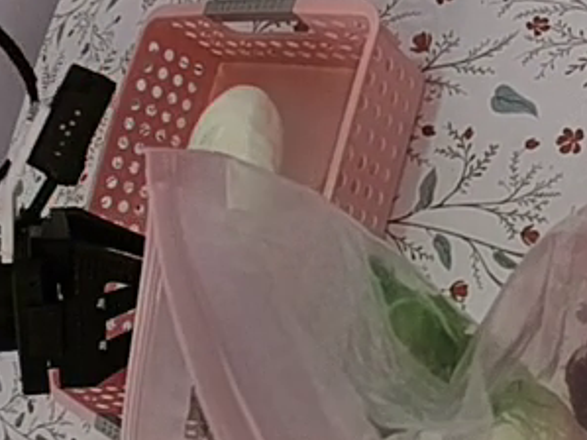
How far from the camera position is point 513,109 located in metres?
0.387

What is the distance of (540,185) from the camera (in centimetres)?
36.7

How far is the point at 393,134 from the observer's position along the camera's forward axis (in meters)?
0.406

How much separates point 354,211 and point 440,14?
15.4cm

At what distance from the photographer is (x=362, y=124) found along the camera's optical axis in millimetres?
373

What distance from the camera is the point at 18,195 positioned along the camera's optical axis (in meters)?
0.294

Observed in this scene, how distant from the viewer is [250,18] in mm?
426

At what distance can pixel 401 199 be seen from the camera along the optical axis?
0.419 metres

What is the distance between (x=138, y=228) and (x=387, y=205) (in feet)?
0.661

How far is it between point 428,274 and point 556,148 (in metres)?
0.107

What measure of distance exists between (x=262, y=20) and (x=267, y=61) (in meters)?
0.079

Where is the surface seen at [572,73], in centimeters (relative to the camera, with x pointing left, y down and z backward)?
(-16.3, -9.0, -36.9)

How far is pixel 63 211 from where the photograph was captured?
13.14 inches

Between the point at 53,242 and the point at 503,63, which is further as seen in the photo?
the point at 503,63

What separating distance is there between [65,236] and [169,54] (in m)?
0.239

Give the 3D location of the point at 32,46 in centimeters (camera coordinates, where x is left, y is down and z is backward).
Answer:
(33.2, -21.9, -78.9)

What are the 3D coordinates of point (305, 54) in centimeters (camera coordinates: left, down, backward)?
(-0.6, -11.5, -45.8)

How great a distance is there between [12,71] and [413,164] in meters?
0.569

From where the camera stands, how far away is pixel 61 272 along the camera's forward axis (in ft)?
0.975
